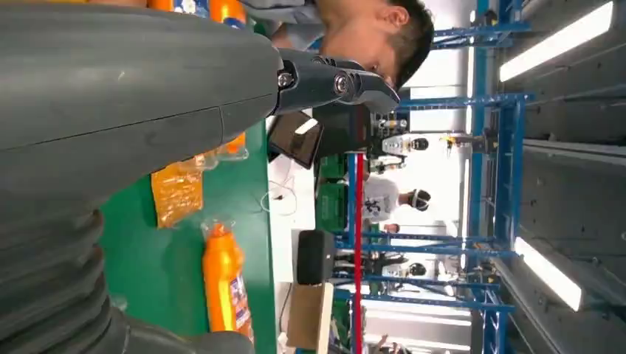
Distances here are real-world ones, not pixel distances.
### The spot at column 365, row 121 is how far from the spot at column 336, row 112?
0.16 m

### At what distance from the camera does the spot at column 336, row 112 appear?
1.63 m

### What's the depth of the spot at column 365, row 121 in this frame?
1.66 m

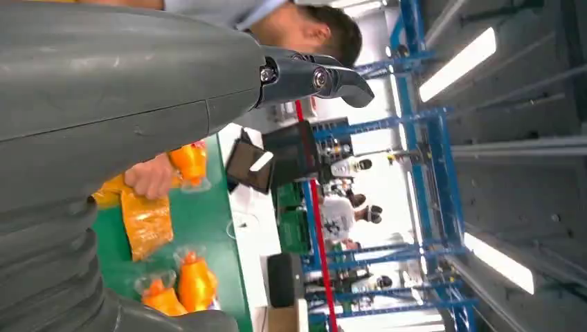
### The spot at column 154, row 180 is how far from the spot at column 329, row 205?
2.24 m

### At what distance from the camera does the spot at column 329, row 205 appear?
2.65 m

### What's the depth of the spot at column 333, row 227 in this frame?
2.65 m

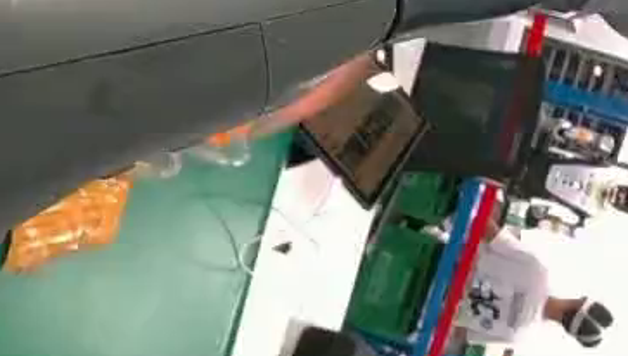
### The spot at column 480, row 299 is how far from the spot at column 525, row 287?
0.17 m

### At what distance from the camera does the spot at column 480, row 299 appear?
2.65 m

### What's the depth of the spot at column 525, row 287 in this frame?
2.60 m

